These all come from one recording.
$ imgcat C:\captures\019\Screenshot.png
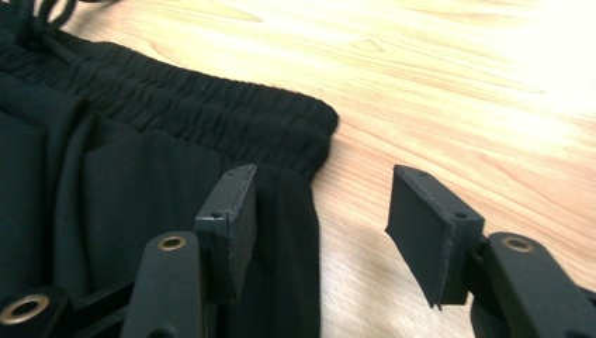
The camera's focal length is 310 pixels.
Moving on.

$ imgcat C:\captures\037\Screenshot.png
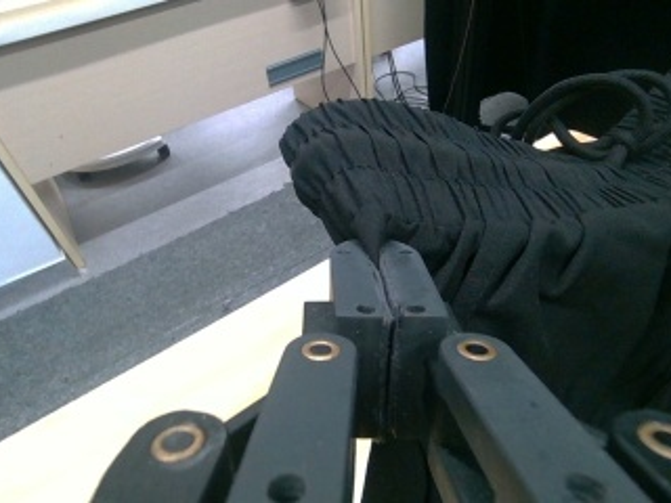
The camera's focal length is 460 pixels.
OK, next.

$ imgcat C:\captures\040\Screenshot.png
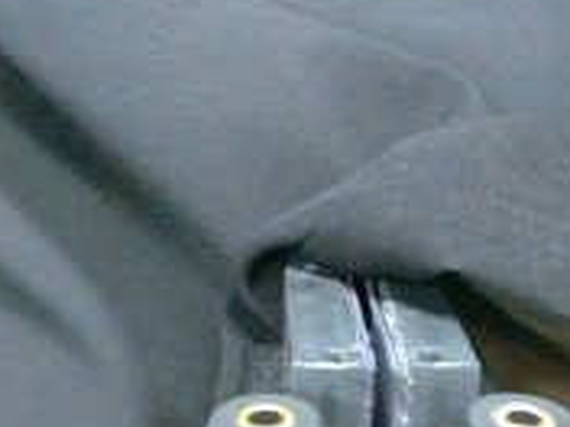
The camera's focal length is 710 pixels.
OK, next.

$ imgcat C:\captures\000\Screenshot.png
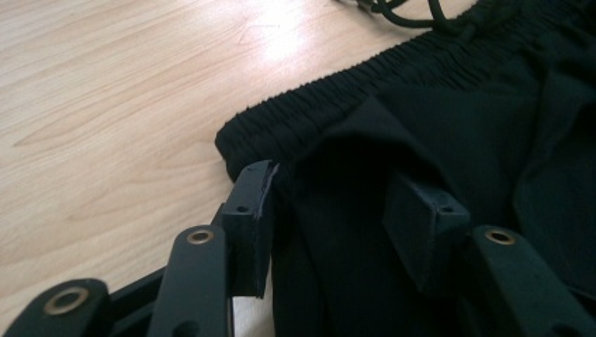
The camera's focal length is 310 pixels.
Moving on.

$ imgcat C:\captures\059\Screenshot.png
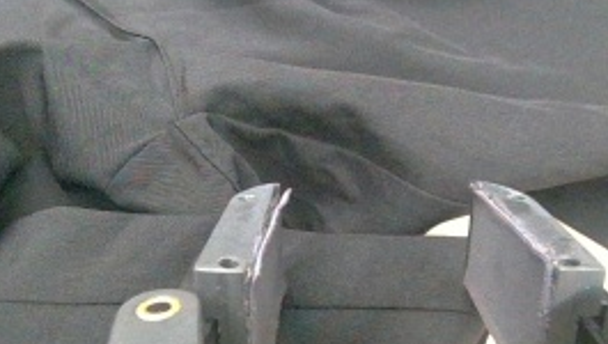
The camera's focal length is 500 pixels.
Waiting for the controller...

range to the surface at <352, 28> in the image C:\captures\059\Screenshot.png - 204 mm.
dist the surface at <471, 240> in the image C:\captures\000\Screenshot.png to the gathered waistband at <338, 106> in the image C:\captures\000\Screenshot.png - 85 mm.
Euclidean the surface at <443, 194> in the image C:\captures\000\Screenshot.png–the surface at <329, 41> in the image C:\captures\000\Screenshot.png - 141 mm.
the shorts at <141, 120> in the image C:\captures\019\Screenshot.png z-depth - 144 mm.
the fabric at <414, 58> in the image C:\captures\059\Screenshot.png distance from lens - 196 mm.
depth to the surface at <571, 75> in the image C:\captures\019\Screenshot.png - 172 mm.
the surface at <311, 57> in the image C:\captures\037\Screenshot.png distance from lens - 1496 mm.
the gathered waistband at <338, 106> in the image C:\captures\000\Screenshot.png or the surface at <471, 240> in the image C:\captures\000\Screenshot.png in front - The surface at <471, 240> in the image C:\captures\000\Screenshot.png.
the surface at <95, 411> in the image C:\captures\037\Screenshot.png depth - 399 mm.
